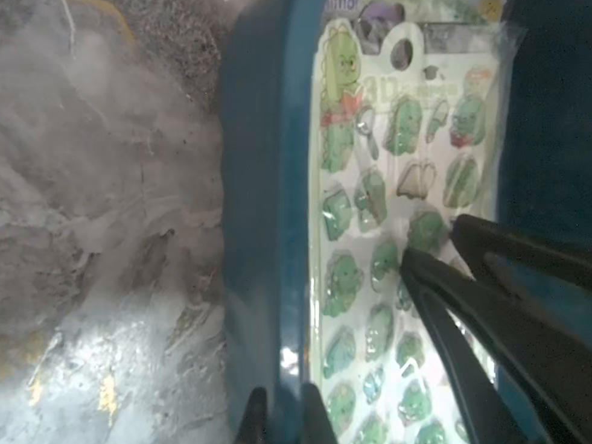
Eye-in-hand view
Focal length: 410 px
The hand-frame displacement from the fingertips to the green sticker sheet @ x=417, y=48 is 0.047 m right, 0.060 m up and 0.084 m forward.
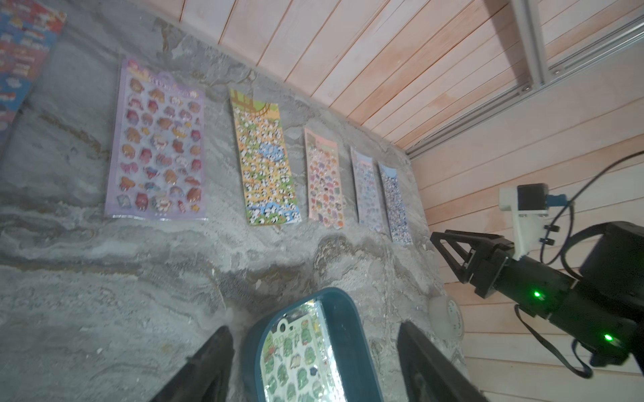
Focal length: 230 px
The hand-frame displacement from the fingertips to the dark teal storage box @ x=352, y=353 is 0.052 m right, 0.239 m down and 0.139 m forward.
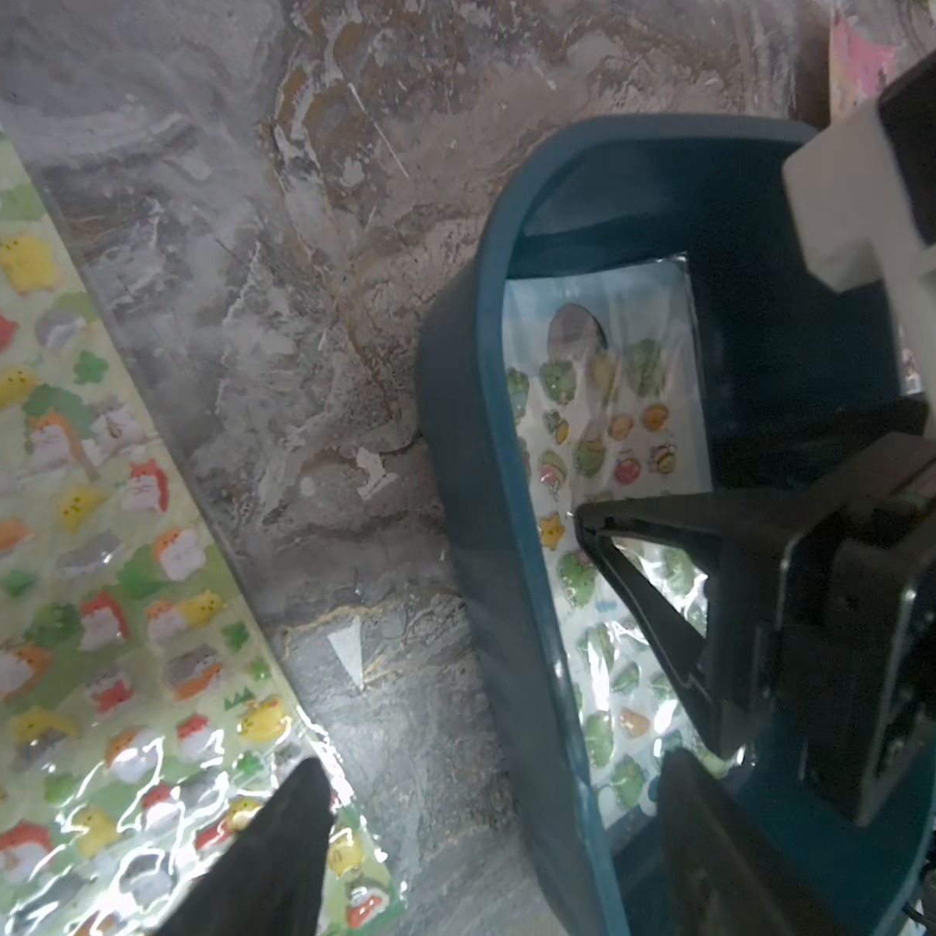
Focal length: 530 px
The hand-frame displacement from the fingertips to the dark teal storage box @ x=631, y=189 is 0.037 m right, 0.089 m up and 0.100 m forward.
